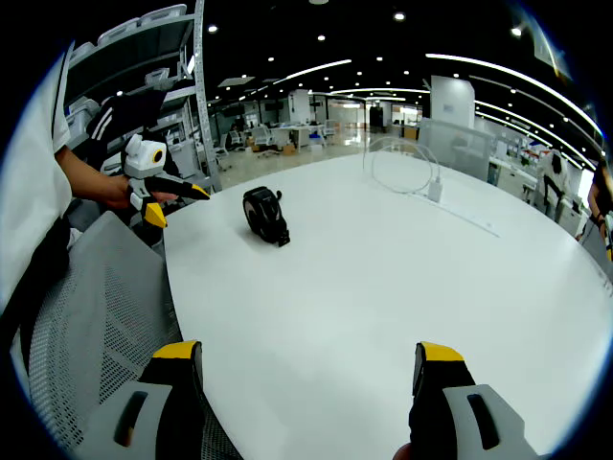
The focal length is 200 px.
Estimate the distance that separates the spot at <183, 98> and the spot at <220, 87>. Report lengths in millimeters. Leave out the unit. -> 4705
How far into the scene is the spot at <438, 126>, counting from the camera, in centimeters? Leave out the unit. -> 87.9
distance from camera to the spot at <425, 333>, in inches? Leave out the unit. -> 7.2
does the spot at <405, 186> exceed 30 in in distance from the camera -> nope
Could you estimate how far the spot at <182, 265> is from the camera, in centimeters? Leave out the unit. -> 30.5
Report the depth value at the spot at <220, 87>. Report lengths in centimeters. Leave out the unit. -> 377.4
